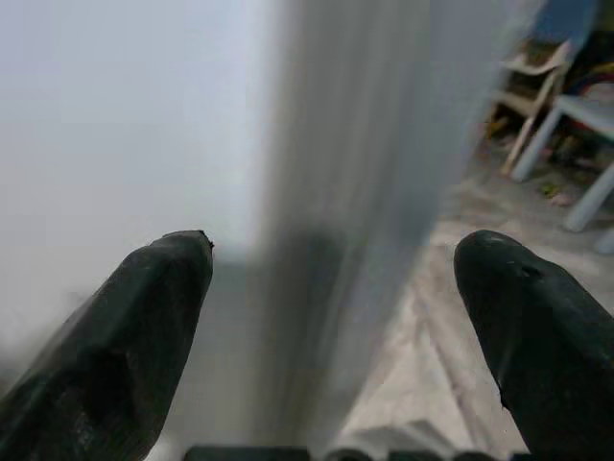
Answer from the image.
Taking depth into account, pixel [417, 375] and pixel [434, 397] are 6.0 cm apart.
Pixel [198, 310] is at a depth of 10.0 cm.
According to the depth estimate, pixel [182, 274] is 8.3 cm from the camera.
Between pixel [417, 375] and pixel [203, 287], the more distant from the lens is pixel [417, 375].
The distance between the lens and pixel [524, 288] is 7.4 cm.
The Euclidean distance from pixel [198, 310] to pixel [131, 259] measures 2.9 cm.
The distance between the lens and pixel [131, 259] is 7.6 cm.
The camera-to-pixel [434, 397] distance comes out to 91.2 cm.
